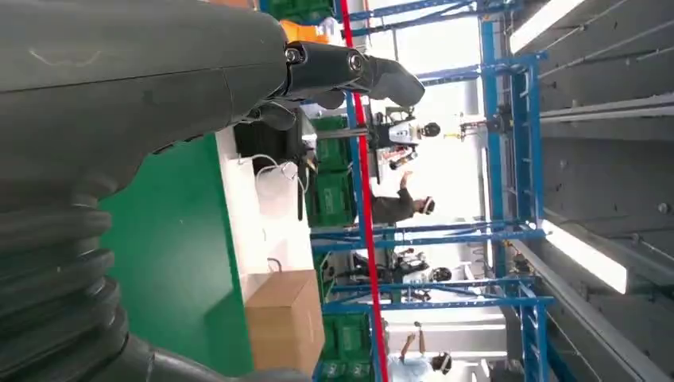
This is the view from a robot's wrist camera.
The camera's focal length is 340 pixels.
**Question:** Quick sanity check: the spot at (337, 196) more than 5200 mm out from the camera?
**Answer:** nope

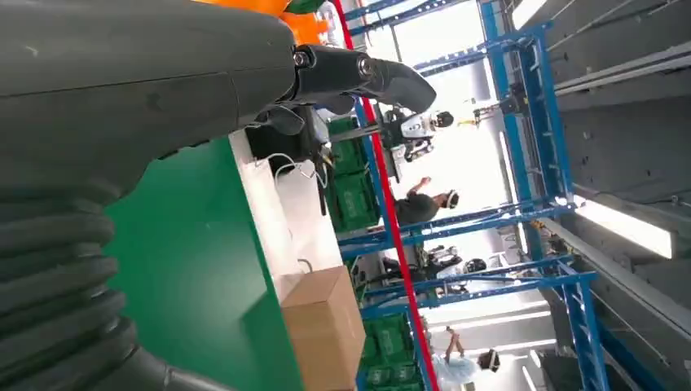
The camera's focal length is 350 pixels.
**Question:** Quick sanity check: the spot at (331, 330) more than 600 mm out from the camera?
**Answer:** yep

